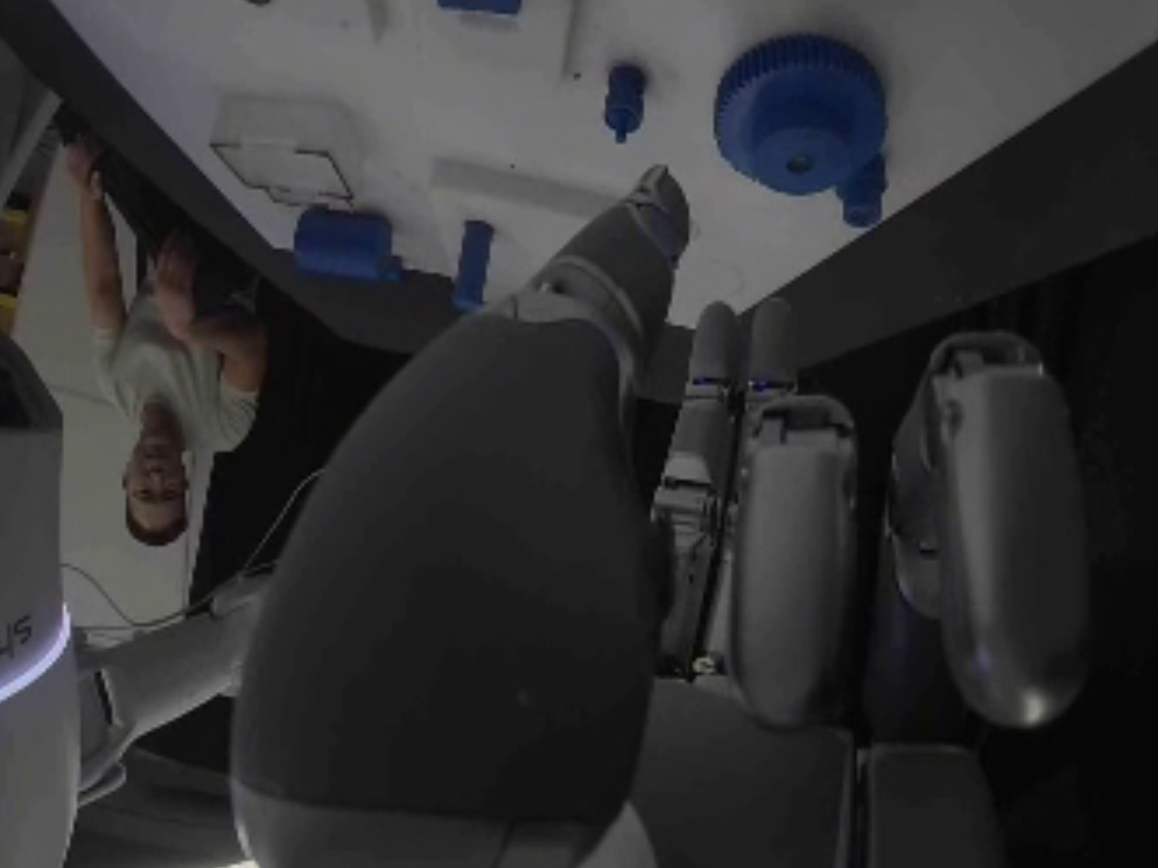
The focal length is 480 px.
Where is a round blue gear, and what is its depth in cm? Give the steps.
Position in the image: (802, 113)
Opposite edges: (799, 36), (799, 194)
Size in pixels = 194 - 36 = 158 px
Actual size ≈ 4.8 cm
Distance = focal length · actual size / size in pixels = 480 · 4.8 / 158 = 14.6 cm
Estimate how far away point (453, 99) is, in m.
0.175
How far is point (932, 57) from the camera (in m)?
0.116
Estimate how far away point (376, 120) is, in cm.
18.8
